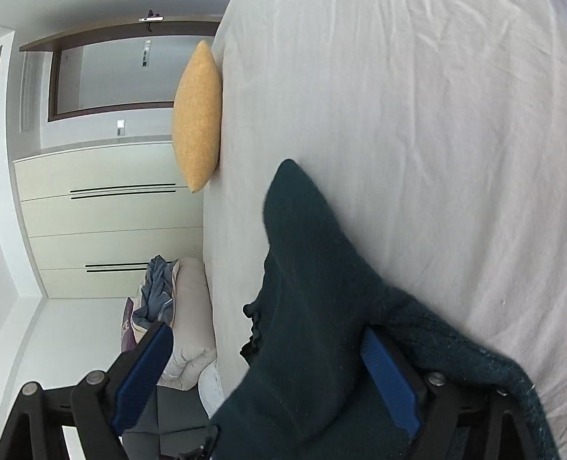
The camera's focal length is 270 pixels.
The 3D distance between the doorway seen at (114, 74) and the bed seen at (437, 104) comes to 13.7 ft.
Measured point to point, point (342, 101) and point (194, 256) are 8.8 ft apart.
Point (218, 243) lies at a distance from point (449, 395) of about 2.6 ft.
